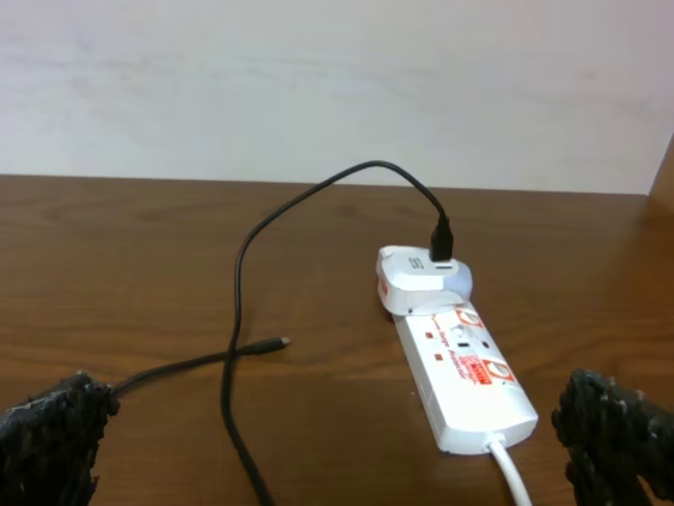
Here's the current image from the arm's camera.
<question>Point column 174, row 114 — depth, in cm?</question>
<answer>Roughly 54.7 cm.</answer>
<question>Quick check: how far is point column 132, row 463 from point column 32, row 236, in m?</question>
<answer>About 0.303 m.</answer>
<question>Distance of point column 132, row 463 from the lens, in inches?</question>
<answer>The depth is 10.0 in.</answer>
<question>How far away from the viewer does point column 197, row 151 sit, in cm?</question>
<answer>57.3 cm from the camera.</answer>
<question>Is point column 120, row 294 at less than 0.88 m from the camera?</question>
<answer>yes</answer>
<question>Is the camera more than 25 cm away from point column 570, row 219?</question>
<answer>yes</answer>
